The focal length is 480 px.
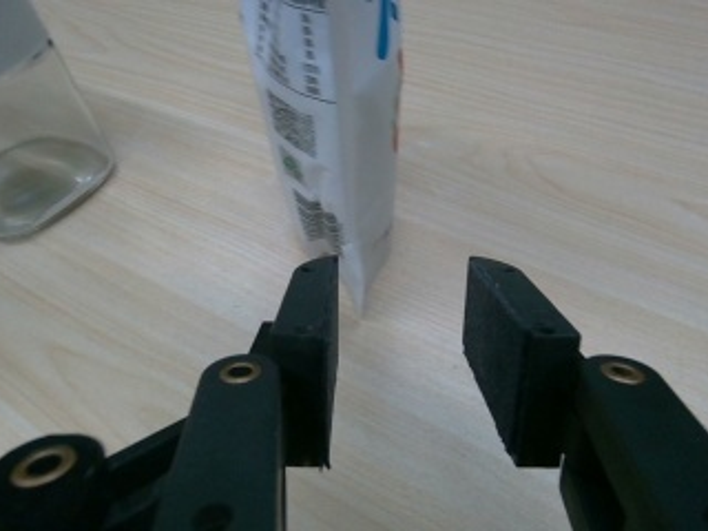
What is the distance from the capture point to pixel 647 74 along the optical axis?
0.286 meters

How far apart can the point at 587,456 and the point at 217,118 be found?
259mm

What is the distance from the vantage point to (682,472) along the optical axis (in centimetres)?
5.1

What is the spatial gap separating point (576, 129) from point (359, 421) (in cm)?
19.5

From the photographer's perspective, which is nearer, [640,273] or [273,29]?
[273,29]

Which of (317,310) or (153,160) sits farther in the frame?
(153,160)

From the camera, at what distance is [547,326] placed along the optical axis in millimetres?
74

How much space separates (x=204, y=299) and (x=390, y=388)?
83 millimetres

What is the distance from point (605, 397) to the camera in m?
0.064

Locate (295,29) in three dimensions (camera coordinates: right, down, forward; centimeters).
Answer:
(-1.4, -5.6, 11.3)

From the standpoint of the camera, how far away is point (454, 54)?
0.308 m

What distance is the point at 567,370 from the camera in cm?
7.2

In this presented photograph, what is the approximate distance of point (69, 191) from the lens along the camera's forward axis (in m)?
0.228

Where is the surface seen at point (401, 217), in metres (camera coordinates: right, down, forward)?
(0.022, -0.022, 0.219)

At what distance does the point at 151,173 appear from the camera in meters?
0.246

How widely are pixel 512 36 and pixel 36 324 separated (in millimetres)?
320

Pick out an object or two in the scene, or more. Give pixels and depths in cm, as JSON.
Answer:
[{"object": "pouch", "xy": [337, 122], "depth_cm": 12.5}]

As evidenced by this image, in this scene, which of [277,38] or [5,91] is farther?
[5,91]
